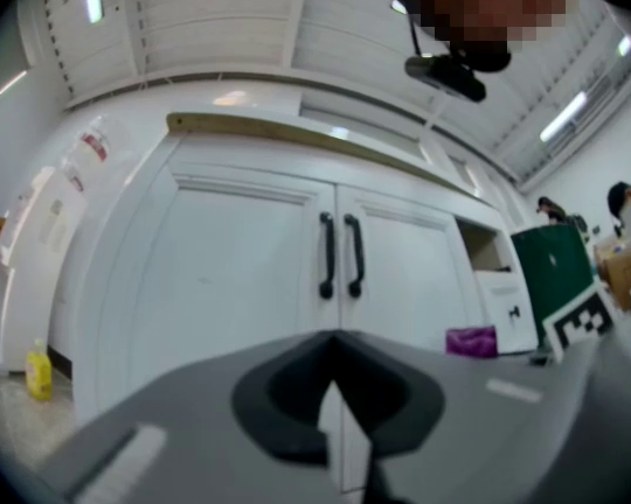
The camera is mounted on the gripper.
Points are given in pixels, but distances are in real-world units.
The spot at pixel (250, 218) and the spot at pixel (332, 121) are 193.3 cm apart.
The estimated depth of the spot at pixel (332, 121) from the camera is 159.5 cm.
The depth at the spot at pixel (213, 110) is 24.4 cm.
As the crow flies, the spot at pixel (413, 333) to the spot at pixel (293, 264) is 18.9 cm.
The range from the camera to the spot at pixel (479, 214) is 38.2 cm.
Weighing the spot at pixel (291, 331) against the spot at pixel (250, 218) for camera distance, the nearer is the spot at pixel (291, 331).
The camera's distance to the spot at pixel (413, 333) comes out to 21.3 cm.
